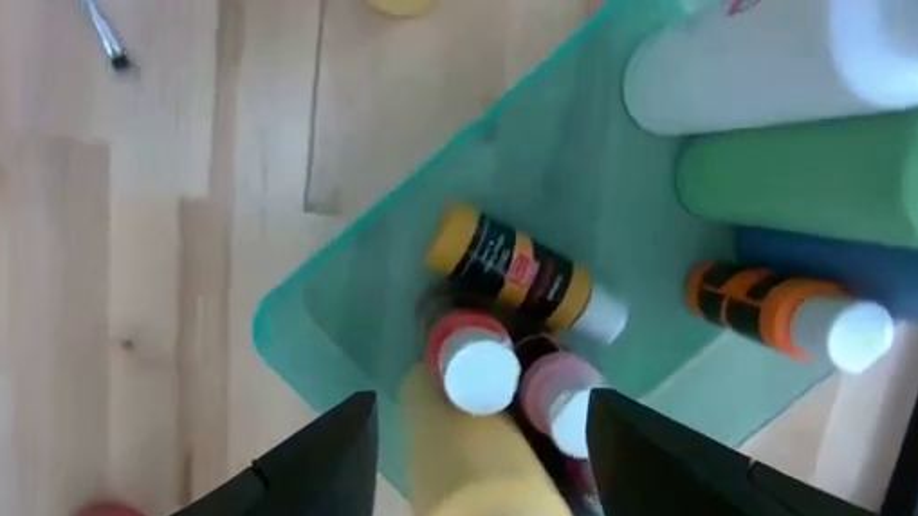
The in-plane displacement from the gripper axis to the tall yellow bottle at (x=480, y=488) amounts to 0.1 cm to the right and 5.1 cm down.
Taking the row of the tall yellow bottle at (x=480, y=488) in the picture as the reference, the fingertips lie above it.
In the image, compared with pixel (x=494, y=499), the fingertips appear higher.
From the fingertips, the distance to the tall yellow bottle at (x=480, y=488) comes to 7.0 cm.
